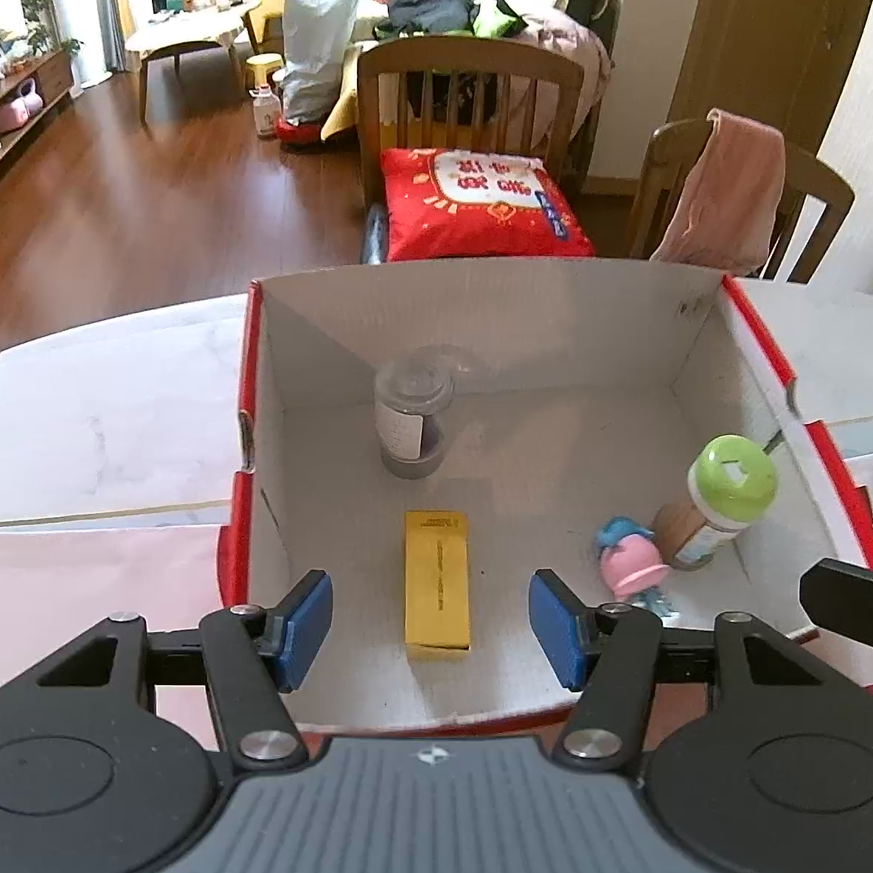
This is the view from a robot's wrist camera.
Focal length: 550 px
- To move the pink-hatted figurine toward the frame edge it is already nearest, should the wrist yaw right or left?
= left
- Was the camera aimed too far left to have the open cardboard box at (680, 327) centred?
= yes
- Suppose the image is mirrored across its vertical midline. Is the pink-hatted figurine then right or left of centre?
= left
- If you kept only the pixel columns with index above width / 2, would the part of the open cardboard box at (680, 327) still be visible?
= yes
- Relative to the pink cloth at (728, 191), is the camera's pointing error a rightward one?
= no
